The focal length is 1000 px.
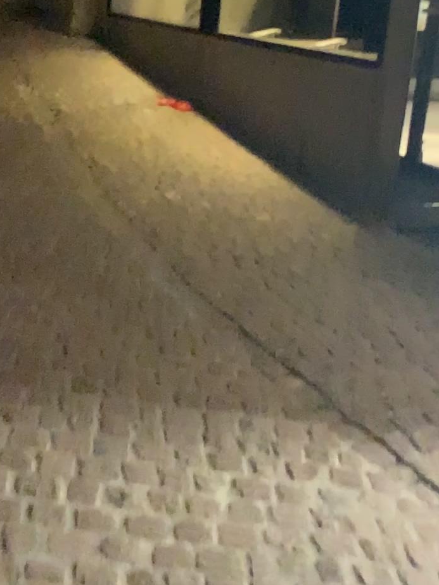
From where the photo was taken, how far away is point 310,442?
292 cm

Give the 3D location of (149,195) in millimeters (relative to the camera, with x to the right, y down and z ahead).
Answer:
(-328, -455, 4689)

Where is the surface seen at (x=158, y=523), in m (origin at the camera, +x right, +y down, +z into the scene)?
(-0.14, 0.54, 2.38)

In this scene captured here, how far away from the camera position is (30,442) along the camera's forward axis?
2.59 m

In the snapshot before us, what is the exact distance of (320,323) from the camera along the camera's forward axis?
3.66 m

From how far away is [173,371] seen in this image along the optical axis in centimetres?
314

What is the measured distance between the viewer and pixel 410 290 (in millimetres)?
4051

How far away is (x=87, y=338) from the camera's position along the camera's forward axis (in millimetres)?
3225

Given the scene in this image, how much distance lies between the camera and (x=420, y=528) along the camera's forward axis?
103 inches

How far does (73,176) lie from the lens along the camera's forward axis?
4782 millimetres

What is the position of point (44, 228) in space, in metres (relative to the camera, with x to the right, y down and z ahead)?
(-0.71, -0.26, 4.06)

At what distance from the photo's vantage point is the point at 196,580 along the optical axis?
7.24 feet
